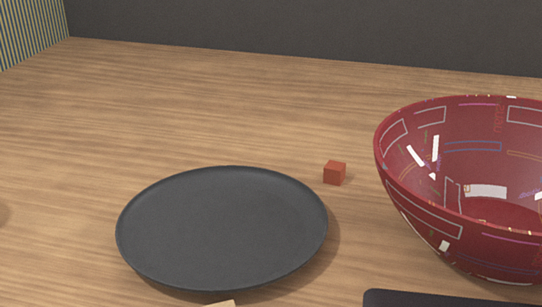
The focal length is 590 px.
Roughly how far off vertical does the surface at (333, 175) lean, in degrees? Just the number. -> 0
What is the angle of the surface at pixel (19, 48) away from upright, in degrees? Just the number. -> 0
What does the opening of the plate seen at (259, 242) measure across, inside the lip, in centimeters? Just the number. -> 19.9
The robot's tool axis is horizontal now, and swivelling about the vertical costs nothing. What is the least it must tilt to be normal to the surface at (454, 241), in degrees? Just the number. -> 26
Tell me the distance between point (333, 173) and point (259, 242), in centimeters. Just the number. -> 13.3
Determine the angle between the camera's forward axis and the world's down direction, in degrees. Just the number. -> 61
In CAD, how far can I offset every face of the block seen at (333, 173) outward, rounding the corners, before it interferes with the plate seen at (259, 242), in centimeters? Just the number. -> 3.8
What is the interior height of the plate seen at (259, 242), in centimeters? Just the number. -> 1.5
